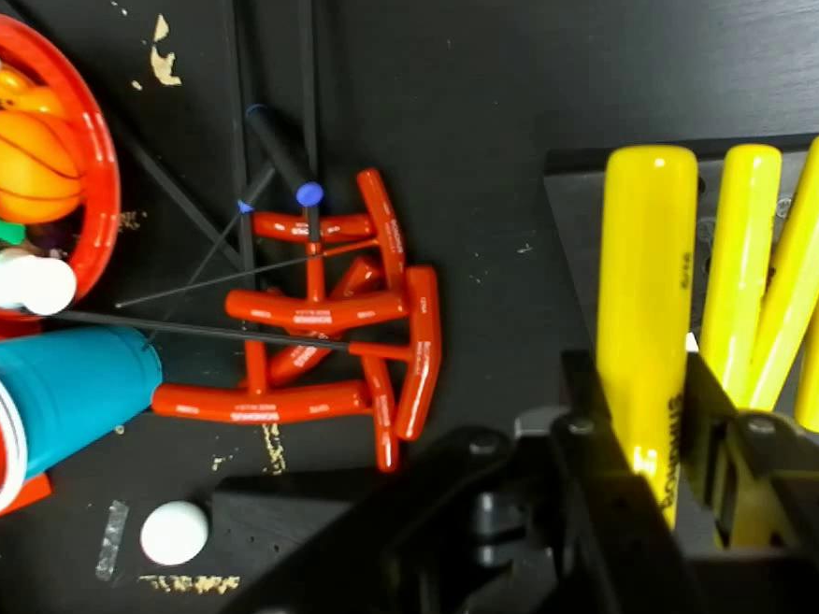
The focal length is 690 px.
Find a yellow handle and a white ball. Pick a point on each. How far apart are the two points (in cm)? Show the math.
Yellow handle: pixel (651, 190), depth ≈ 14.2 cm
White ball: pixel (173, 528), depth ≈ 44.5 cm
Gap in the image plane ≈ 29.4 cm
Depth gap = 44.5 − 14.2 = 30.3 cm
Total distance = √(gap in the image plane² + depth gap²) = √(29.4² + 30.3²) = 42.2 cm
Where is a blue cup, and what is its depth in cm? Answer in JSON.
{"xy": [81, 374], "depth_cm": 39.5}
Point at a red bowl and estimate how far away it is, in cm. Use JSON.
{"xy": [7, 37], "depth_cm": 36.9}
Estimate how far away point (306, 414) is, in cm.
39.7
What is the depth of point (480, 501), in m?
0.113
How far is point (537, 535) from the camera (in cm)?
12.4
